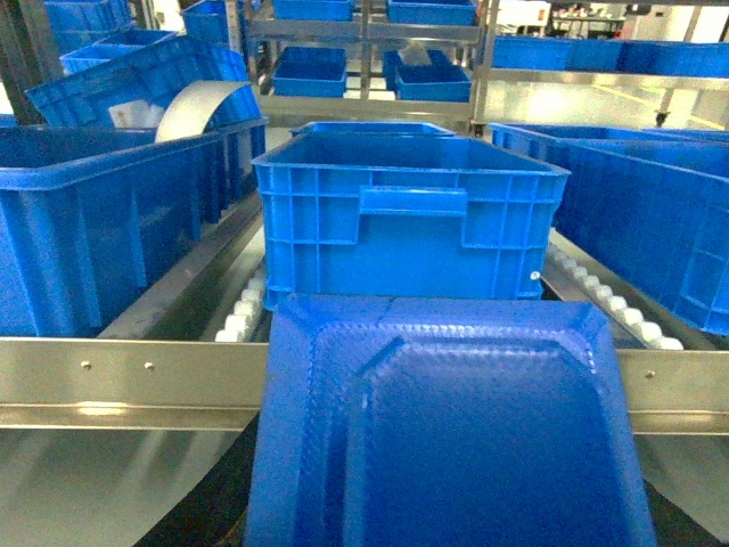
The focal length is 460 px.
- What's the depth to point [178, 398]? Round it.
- 44 cm or so.
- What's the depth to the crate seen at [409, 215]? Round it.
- 46 cm or so.
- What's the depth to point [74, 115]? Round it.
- 82 cm or so.
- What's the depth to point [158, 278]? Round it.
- 58 cm or so.
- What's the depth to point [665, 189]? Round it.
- 54 cm or so.
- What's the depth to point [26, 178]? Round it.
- 35 cm or so.
